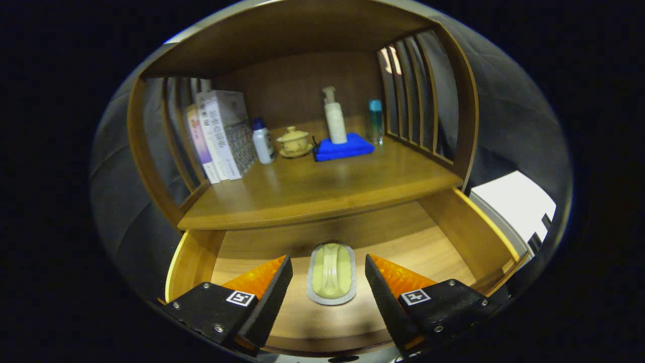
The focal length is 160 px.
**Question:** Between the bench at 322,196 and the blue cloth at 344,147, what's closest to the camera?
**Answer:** bench

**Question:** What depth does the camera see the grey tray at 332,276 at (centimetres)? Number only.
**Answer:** 19.7

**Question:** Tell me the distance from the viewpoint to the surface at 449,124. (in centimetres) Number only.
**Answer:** 22.1

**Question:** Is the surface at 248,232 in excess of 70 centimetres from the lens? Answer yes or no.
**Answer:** no

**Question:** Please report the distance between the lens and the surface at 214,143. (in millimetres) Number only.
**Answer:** 289

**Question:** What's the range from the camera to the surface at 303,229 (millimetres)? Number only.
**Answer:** 326

